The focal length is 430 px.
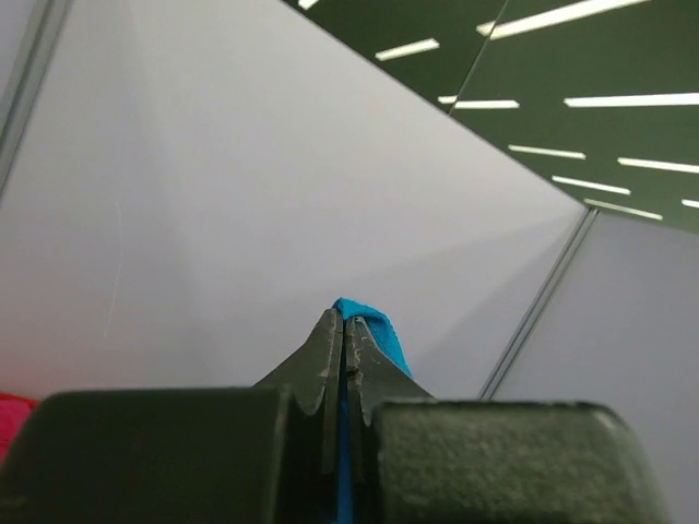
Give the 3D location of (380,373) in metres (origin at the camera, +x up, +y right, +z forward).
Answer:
(-0.023, 0.006, 0.090)

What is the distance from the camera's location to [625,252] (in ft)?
3.402

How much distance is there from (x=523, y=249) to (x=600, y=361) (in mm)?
315

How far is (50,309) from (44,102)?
35.8cm

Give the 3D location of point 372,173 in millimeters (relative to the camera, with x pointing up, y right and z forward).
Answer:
(190, 45, 871)

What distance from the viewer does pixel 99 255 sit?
29.94 inches

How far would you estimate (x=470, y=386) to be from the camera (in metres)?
1.190

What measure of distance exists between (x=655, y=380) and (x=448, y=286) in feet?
1.529

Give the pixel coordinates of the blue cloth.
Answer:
(371, 328)

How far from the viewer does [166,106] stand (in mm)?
712

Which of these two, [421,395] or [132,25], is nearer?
[421,395]

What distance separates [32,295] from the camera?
74.6 cm

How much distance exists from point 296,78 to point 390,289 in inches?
19.33

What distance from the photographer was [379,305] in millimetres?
992

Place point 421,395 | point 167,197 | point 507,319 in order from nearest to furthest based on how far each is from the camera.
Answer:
1. point 421,395
2. point 167,197
3. point 507,319

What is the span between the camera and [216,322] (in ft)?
2.877

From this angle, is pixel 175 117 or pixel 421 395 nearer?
pixel 421 395

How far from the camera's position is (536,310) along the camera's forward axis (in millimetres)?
1155
